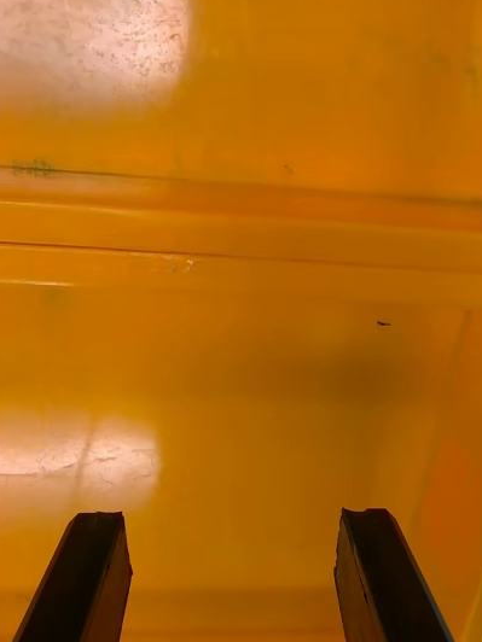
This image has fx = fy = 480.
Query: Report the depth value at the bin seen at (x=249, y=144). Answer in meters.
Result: ~0.219 m
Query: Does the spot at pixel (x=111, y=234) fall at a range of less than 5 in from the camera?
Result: no
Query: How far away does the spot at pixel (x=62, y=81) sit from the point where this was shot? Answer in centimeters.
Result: ~20.3 cm
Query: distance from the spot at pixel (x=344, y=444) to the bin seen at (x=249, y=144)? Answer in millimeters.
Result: ~182 mm
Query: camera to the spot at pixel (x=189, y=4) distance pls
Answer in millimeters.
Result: ~196 mm
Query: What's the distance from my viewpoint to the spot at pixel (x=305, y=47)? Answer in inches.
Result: ~8.1 in
